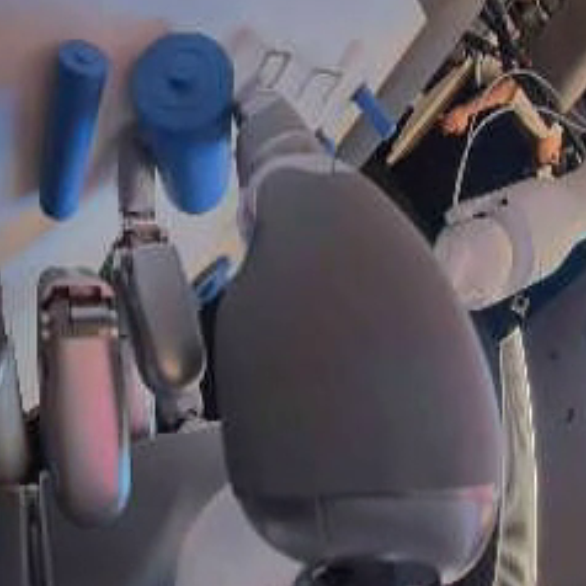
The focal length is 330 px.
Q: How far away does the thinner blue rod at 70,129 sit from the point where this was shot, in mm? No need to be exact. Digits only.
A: 67
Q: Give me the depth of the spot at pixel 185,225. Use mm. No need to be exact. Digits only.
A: 219
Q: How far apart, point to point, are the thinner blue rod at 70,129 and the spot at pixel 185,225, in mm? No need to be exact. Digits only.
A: 153
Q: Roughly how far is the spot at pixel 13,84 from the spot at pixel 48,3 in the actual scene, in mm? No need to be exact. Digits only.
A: 21
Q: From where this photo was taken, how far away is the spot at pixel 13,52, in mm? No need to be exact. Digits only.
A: 52
